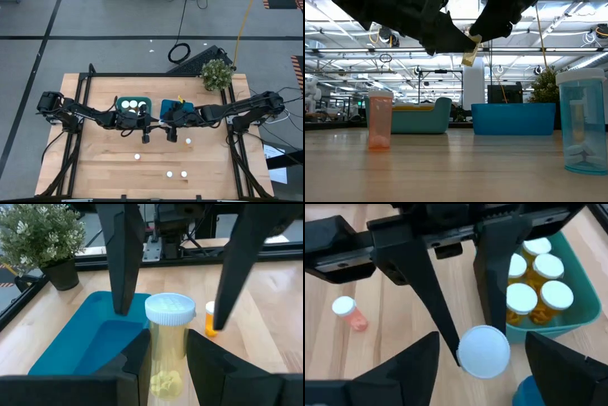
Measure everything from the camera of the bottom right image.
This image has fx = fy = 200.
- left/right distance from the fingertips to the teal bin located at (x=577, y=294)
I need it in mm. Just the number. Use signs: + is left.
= -156
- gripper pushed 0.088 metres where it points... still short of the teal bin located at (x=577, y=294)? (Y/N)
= Y
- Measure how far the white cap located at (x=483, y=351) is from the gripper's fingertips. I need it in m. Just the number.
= 0.010
